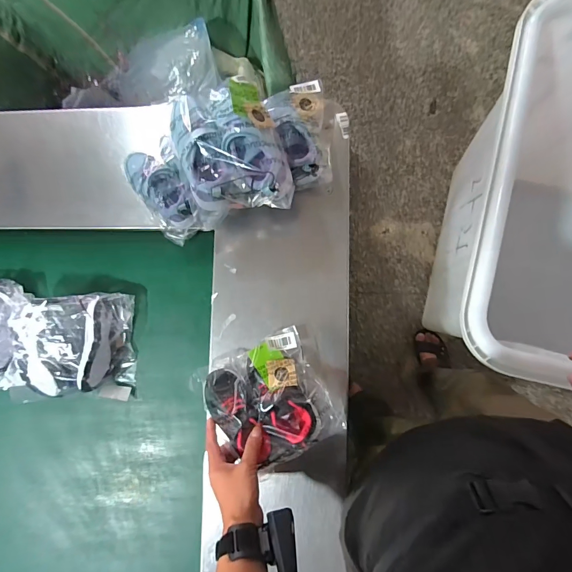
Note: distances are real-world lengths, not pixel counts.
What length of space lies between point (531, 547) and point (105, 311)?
26.39 inches

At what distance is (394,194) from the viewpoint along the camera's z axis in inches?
53.87

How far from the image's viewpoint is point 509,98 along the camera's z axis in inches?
28.08

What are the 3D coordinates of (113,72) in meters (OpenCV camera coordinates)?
(-0.535, -0.663, 1.161)

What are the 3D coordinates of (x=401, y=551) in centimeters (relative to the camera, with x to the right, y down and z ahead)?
(11.2, 25.6, 36.2)

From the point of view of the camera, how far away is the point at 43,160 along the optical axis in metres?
1.136

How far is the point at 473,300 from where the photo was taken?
68.4cm

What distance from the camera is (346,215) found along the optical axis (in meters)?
0.655

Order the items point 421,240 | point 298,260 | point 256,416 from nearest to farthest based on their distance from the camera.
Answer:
point 256,416
point 298,260
point 421,240

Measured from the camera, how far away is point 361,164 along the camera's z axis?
138.7cm

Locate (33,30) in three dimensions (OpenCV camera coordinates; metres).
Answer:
(-0.680, -0.688, 1.010)

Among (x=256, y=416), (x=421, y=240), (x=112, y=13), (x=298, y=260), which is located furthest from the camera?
(x=421, y=240)

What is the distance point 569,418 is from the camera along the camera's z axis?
1.292 m

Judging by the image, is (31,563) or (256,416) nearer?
(256,416)

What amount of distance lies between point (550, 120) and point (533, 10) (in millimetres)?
414

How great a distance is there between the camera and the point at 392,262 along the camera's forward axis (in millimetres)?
1349

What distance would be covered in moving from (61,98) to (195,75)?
1.492ft

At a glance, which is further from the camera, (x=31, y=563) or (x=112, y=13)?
(x=112, y=13)

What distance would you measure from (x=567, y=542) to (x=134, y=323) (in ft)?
2.213

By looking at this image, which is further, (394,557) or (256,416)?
(256,416)

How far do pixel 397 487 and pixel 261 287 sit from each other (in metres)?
0.372

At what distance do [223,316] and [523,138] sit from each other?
3.412 ft

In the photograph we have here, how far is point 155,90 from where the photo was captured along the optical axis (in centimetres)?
104.8
